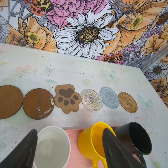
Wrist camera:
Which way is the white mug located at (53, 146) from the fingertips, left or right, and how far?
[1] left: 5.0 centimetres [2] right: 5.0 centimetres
1

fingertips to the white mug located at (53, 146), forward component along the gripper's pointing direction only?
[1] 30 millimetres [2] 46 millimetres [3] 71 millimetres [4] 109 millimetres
4

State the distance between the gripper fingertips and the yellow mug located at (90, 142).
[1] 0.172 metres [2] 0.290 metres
1

